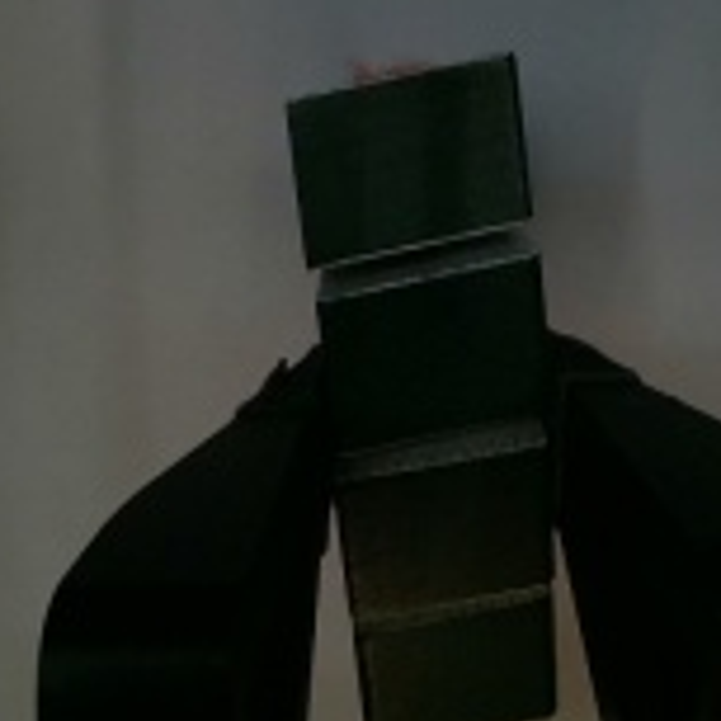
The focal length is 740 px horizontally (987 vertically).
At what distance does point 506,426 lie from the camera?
116 mm

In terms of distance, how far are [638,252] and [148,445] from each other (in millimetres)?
139

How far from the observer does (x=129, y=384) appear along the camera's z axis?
21.2cm

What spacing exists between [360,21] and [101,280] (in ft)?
0.296

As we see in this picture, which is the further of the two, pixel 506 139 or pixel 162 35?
pixel 162 35

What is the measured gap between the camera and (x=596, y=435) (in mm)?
102

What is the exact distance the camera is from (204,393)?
208mm

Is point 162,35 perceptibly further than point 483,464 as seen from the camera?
Yes

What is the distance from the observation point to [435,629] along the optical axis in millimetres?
122

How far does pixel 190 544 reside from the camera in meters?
0.082

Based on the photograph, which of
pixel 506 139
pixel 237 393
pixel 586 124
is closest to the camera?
pixel 506 139

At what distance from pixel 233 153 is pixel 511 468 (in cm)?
11.1

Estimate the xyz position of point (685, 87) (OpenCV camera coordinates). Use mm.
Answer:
(77, -48, 168)

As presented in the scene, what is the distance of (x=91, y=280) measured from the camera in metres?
0.209

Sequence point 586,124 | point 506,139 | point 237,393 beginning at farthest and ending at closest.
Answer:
point 237,393
point 586,124
point 506,139

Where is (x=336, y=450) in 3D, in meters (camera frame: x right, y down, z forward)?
(-0.004, 0.011, 0.119)

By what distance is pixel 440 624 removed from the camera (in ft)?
0.398

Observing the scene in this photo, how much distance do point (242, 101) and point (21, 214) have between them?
70 mm

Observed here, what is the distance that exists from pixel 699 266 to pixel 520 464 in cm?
8.8

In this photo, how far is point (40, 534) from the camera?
22.7 cm

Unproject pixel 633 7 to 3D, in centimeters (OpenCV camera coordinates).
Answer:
(6.5, -6.3, 16.7)

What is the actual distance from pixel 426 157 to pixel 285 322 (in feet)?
0.314
